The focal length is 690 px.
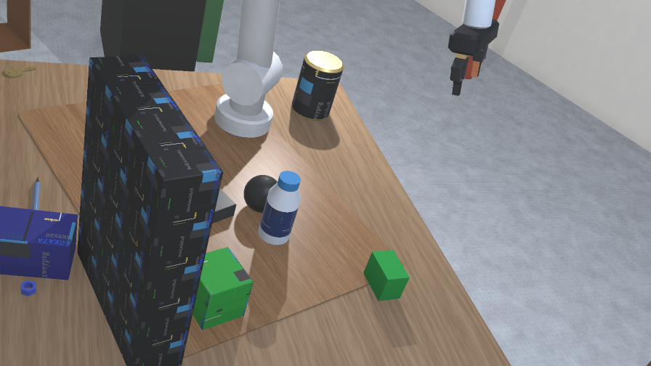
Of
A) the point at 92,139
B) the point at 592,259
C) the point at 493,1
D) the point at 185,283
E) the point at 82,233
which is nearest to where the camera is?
the point at 185,283

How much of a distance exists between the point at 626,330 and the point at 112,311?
1.735m

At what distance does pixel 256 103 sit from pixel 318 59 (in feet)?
0.519

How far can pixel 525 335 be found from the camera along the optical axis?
192.9 centimetres

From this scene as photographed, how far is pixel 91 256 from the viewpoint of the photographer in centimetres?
82.7

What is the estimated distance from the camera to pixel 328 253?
3.294 ft

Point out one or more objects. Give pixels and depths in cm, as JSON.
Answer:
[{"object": "box", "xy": [221, 290], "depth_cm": 81.0}, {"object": "block", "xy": [386, 275], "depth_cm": 93.5}, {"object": "pen", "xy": [36, 194], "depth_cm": 93.5}, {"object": "can", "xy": [317, 85], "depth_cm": 123.4}]

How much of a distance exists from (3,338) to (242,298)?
268 mm

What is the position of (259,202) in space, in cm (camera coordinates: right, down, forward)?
(-9.6, 2.8, 100.1)

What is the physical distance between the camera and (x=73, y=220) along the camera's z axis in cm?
84.5

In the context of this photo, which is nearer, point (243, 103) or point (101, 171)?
point (101, 171)

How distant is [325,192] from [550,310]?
1193mm

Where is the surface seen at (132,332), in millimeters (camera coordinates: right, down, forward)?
(-205, 159, 732)

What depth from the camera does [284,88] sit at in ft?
4.421

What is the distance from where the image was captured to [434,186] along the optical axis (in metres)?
2.391

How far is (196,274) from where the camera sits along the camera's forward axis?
2.291 feet

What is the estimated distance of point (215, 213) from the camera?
38.55 inches

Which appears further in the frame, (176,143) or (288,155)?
(288,155)
